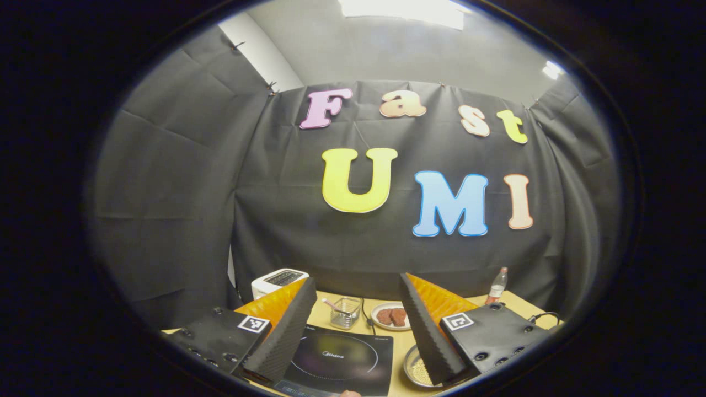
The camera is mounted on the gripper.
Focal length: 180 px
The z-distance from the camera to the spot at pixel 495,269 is 23.9 in.
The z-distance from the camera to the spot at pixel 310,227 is 31.6 in.
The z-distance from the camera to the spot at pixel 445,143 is 30.9 in.
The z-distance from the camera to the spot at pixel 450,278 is 26.0 in.
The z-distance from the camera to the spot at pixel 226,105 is 28.4 in.
